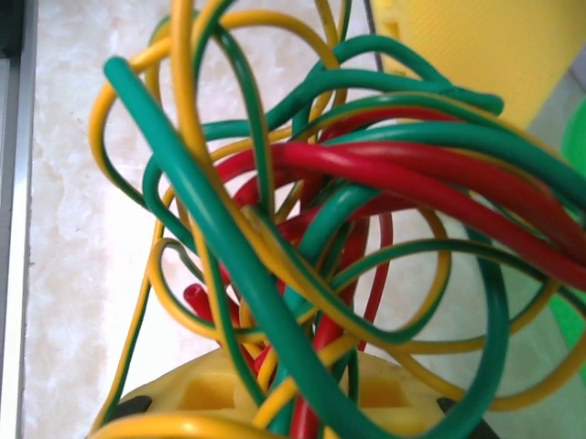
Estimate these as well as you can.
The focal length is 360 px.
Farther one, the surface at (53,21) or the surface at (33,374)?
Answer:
Farther: the surface at (53,21)
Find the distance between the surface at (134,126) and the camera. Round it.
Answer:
Depth: 25 cm.
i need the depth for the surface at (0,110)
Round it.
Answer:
About 25 cm.
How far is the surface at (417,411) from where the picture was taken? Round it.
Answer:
Close to 6 cm.
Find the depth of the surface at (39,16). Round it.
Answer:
About 28 cm from the camera.
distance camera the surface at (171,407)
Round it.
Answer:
I'd say 7 cm.
